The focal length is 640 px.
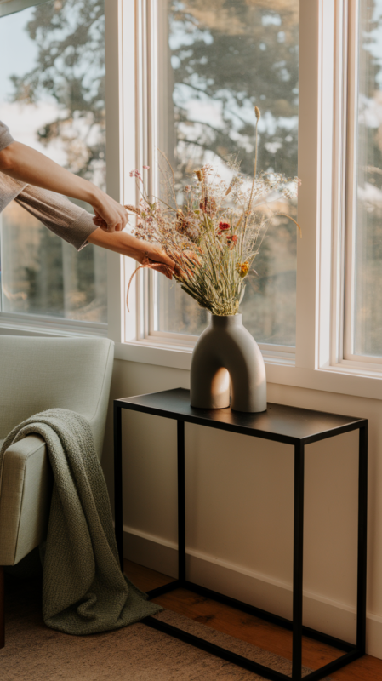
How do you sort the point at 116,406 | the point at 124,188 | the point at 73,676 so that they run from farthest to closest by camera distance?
the point at 124,188 > the point at 116,406 > the point at 73,676

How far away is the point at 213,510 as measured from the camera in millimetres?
2275

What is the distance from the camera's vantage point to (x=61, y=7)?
2.85 metres

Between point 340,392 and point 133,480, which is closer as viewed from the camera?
point 340,392

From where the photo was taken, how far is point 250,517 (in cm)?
215

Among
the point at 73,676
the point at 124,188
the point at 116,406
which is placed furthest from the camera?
the point at 124,188

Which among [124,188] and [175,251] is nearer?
[175,251]

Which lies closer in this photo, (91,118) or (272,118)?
(272,118)

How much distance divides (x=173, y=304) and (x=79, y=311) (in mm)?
591

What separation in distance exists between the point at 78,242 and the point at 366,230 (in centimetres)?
87

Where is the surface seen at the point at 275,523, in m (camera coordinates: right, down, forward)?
(0.27, 0.59, 2.08)

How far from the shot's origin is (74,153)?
284 centimetres

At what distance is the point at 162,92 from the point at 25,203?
83 cm

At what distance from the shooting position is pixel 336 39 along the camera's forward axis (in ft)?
6.20

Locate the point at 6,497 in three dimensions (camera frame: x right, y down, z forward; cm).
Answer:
(-53, 45, 185)

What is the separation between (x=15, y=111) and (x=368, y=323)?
209 cm

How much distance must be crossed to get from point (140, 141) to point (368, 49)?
97 cm

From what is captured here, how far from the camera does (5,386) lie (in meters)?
2.49

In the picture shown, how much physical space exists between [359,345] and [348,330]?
56 millimetres

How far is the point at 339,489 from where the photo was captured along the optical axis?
1906 millimetres

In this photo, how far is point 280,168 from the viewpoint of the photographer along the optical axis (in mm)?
2102

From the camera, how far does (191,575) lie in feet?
7.71

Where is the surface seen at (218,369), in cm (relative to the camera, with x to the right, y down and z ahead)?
(8, 9, 192)
